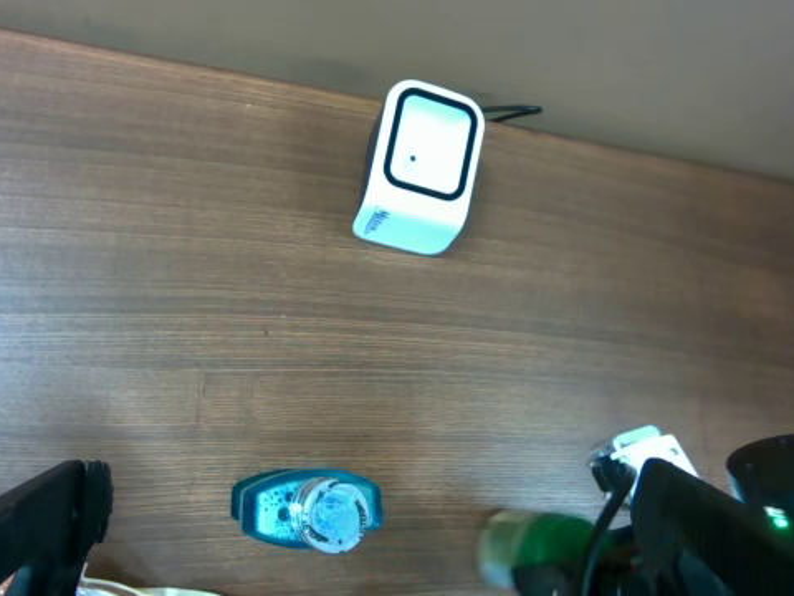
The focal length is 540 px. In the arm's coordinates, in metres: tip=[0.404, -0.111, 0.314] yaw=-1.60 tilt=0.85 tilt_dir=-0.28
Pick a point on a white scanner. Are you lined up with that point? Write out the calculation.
White scanner: at (425, 141)
Where the gripper would land if lowered straight down: (238, 494)
Error right in the image ≈ 0.122 m
Error up in the image ≈ 0.278 m
Image right, in the arm's axes = (cos(yaw), sin(yaw)) = (cos(-1.60), sin(-1.60)) = (-0.029, -1.000)
Image up, in the arm's axes = (-sin(yaw), cos(yaw)) = (1.000, -0.029)
Move = error right · image right + error up · image up = 0.122 · (-0.029, -1.000) + 0.278 · (1.000, -0.029) = (0.274, -0.130) m
New position = tip + move = (0.404, -0.111) + (0.274, -0.130) = (0.678, -0.241) m
Length of the move = √(0.274² + (-0.130)²) = 0.303 m
Lined up (within 0.02 m)? 0.303 ≥ 0.02, so no
